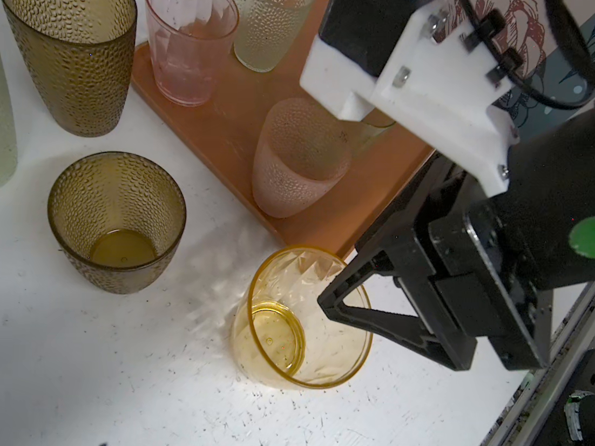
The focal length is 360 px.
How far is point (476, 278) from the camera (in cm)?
12.8
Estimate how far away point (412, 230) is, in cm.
13.6
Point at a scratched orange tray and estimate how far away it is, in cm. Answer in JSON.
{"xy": [218, 127], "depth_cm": 35.5}
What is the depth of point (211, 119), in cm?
35.5
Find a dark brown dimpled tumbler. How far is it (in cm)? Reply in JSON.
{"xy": [71, 7], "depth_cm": 26.6}
